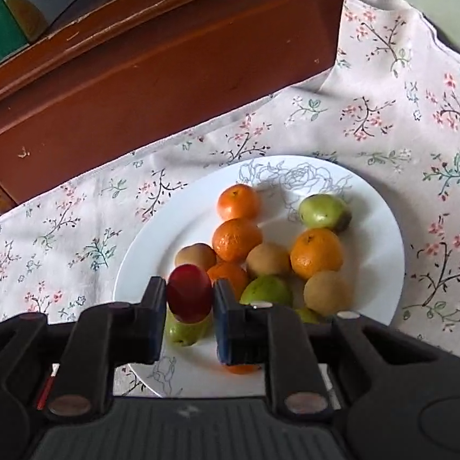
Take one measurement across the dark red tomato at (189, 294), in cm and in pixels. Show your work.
Actual size ≈ 2.1 cm
Opposite edges: (189, 264), (189, 323)
Size in the image = 323 - 264 = 59 px
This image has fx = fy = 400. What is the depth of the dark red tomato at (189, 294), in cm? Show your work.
Distance = focal length × actual size / size in the image = 400 × 2.1 / 59 = 14.2 cm
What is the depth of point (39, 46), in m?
0.314
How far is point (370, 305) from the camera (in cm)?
20.7
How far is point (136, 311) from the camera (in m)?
0.105
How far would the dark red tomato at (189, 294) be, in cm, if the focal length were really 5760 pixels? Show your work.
Distance = focal length × actual size / size in the image = 5760 × 2.1 / 59 = 205.0 cm
